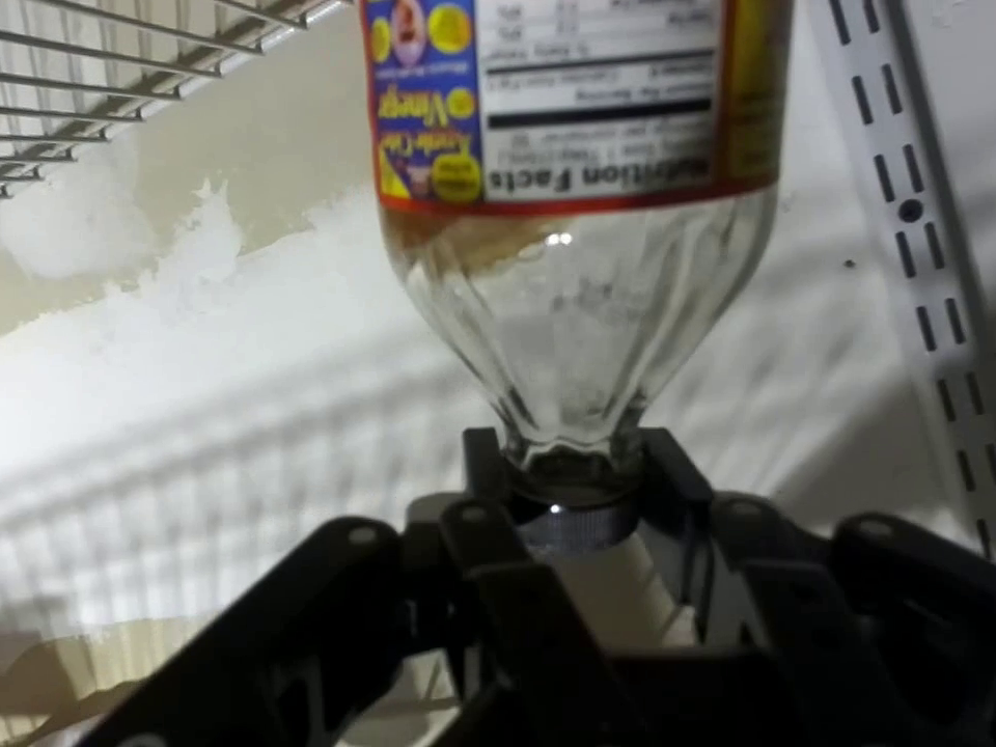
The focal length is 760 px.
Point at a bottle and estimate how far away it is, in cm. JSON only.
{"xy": [579, 115], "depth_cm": 10.9}
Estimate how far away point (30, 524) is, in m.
0.51
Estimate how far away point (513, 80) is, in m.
0.11
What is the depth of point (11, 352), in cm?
47.5
